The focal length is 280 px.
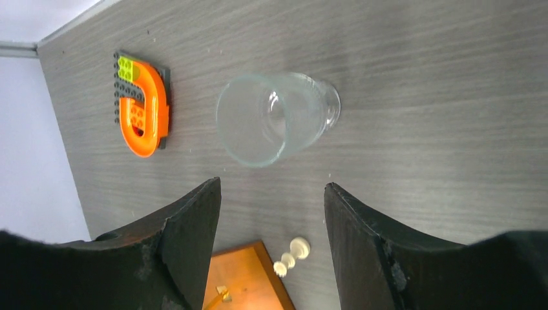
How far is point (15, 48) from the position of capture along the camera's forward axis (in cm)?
64.0

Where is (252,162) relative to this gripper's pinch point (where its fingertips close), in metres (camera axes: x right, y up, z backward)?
(-0.014, 0.012, -0.062)

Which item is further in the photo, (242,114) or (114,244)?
(242,114)

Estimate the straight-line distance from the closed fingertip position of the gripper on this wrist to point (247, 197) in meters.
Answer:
0.234

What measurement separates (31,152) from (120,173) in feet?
1.054

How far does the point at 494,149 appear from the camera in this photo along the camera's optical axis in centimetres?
22.0

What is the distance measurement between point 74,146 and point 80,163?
0.040 metres

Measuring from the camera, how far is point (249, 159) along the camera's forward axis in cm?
21.5

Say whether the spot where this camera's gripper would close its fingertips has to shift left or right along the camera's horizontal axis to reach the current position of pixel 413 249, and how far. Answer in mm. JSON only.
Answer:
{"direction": "right", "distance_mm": 30}

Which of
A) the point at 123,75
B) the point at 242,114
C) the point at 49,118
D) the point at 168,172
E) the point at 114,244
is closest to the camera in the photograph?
the point at 114,244

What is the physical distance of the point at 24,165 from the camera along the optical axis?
0.668m

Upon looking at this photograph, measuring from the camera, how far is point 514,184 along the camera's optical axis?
219mm

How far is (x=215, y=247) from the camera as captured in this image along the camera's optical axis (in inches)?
17.39

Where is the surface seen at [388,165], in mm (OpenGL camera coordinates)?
(109, -9, -268)

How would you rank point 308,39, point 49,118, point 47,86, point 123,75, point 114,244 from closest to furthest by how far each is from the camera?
1. point 114,244
2. point 308,39
3. point 123,75
4. point 47,86
5. point 49,118

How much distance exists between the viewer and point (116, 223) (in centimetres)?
61.2

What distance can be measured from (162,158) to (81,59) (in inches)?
10.71

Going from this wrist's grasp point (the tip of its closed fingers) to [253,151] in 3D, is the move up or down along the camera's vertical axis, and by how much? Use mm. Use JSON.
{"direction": "up", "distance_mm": 20}

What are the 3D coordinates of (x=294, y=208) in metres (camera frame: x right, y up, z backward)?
(0.023, -0.065, -0.341)

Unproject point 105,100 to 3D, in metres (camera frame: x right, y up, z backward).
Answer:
(-0.317, 0.104, -0.516)

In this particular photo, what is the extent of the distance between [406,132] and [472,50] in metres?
0.079

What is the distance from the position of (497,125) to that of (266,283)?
12.18 inches

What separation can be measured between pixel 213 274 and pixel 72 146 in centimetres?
48.3

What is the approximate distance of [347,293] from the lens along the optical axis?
0.099 meters

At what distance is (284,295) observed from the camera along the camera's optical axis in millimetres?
374

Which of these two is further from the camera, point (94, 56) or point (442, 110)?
point (94, 56)

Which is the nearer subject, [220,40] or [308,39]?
[308,39]
